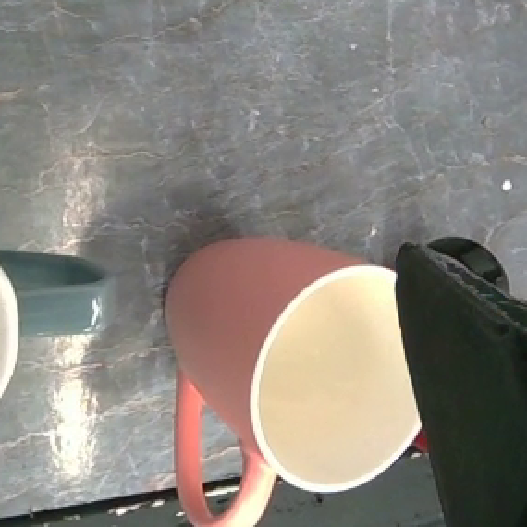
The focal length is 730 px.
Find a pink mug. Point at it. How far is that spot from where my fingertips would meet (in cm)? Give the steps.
Where the fingertips would meet: pixel (184, 270), depth ≈ 14.9 cm
Pink mug: pixel (296, 392), depth ≈ 28.8 cm
Ahead = object depth - fingertip depth = 28.8 - 14.9 = 13.9 cm
Right of the fingertips ≈ 4.3 cm
Down from the fingertips ≈ 6.7 cm
Distance = √(ahead² + right² + down²) = √(13.9² + 4.3² + 6.7²) = 16.0 cm
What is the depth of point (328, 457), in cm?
26.4
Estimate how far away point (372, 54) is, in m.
0.370
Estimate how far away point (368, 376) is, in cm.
28.9
